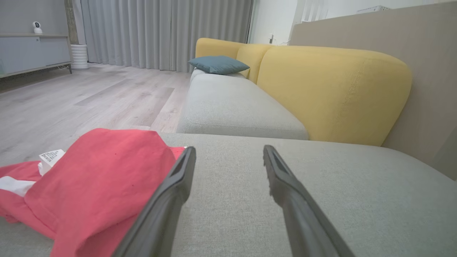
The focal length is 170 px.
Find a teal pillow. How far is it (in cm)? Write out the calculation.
Pixel: (217, 64)
Opposite edges: (192, 65), (247, 65)
Size in the image = 247 - 192 = 55 px
Actual size ≈ 57.9 cm
Distance from the camera = focal length × actual size / size in the image = 170 × 57.9 / 55 = 179.0 cm
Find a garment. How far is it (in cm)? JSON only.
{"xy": [93, 178], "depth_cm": 19.4}
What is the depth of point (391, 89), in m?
0.631
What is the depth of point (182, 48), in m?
3.424
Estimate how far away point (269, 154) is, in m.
0.097
